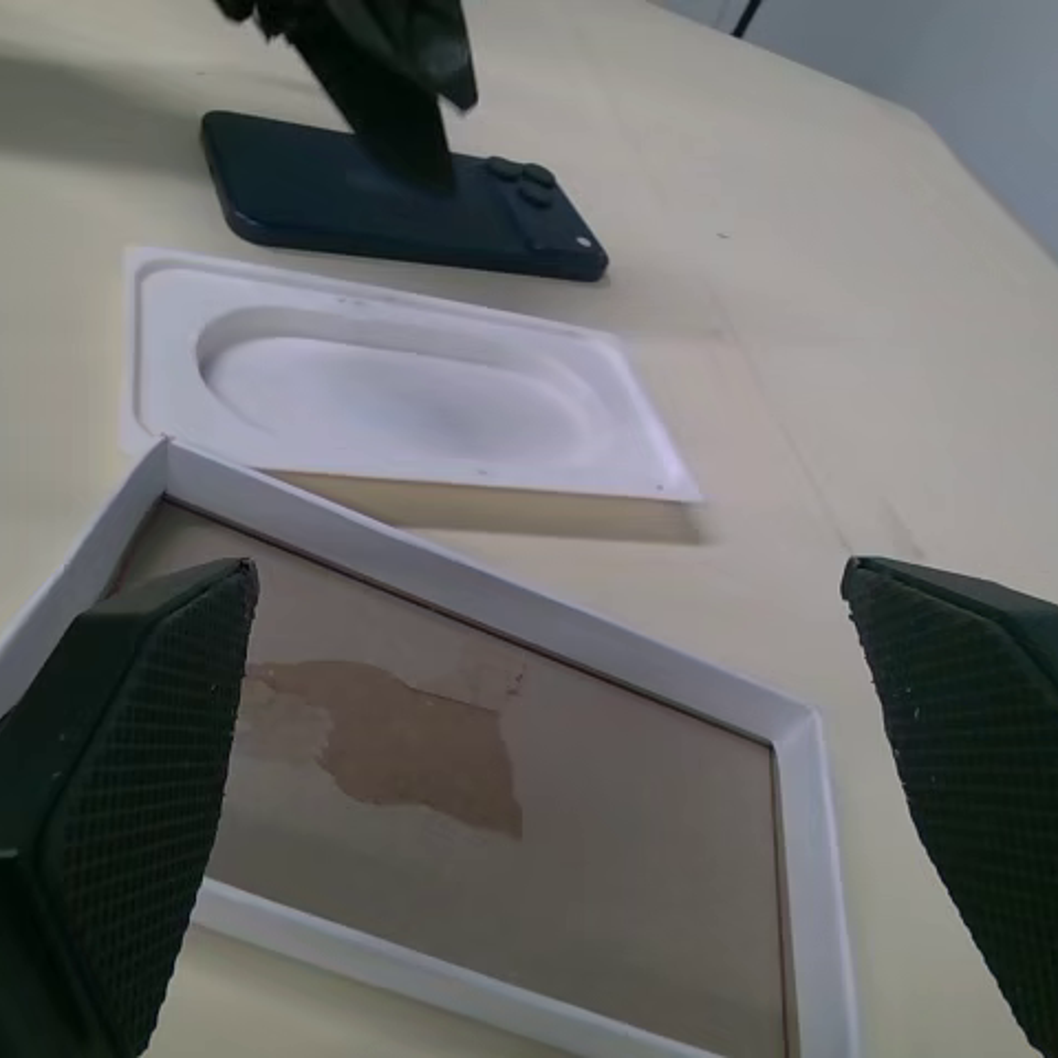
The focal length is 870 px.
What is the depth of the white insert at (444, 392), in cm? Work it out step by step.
Physical size ~ 18.1 cm
Edge pixels: (129, 348), (659, 422)
Apparent size = sqrt((659 - 129)**2 + (422 - 348)**2) = 535 px
Distance = focal length * physical size / apparent size = 870 * 18.1 / 535 = 29.4 cm
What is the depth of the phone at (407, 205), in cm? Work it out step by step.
Physical size ~ 16.1 cm
Edge pixels: (213, 173), (594, 236)
Apparent size = sqrt((594 - 213)**2 + (236 - 173)**2) = 386 px
Distance = focal length * physical size / apparent size = 870 * 16.1 / 386 = 36.3 cm
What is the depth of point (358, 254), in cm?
32.5
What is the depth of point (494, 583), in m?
0.223
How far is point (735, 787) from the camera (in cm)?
22.4
